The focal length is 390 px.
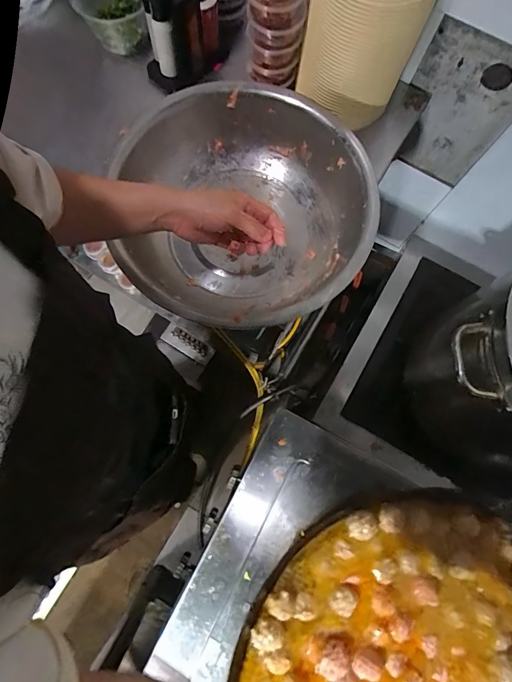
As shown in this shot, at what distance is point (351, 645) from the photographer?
18.04 inches

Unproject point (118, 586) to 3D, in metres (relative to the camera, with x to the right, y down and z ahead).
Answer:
(-0.411, 0.730, 1.179)

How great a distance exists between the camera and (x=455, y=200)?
0.89 meters

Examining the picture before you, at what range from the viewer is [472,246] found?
0.97m

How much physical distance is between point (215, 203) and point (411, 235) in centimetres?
79.7

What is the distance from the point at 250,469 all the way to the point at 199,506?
2.128ft

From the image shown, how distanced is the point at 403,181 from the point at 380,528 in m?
0.77

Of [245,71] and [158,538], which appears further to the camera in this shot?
[158,538]

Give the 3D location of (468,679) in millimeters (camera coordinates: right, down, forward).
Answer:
(237, 377, 455)

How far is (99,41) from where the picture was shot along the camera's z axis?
0.69 meters

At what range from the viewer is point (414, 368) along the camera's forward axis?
930 millimetres

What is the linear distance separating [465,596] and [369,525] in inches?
5.53

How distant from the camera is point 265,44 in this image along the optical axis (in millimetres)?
594

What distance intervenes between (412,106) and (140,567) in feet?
4.53

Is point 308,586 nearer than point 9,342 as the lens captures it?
No

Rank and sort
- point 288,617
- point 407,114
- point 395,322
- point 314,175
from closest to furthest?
point 288,617
point 314,175
point 407,114
point 395,322

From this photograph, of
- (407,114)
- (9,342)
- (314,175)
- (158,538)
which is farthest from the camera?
(158,538)

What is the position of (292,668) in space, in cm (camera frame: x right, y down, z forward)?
(4.0, 36.6, 45.1)

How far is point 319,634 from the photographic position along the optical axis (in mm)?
463

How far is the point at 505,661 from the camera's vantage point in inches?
17.82

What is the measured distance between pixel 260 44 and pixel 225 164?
0.19 meters

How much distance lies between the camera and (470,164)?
801 mm

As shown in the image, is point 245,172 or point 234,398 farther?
point 234,398
